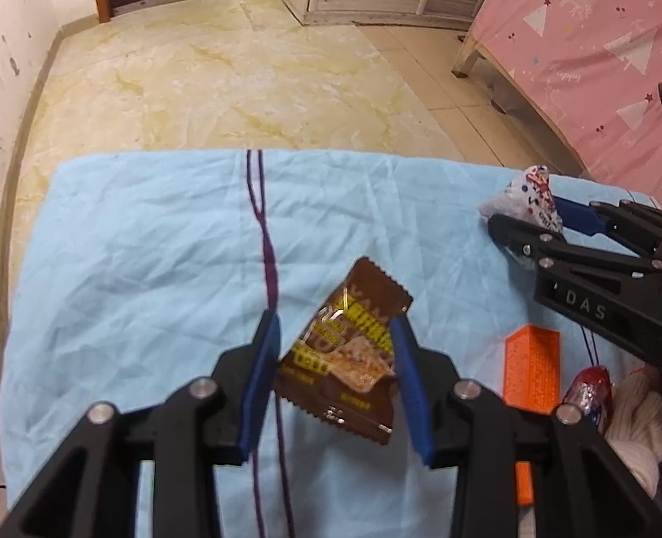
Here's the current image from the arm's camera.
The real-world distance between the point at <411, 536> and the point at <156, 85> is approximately 1633 millimetres.
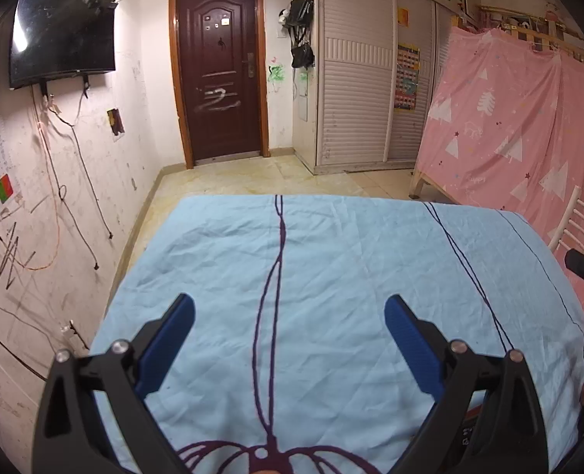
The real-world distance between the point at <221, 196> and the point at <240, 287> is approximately 159 millimetres.
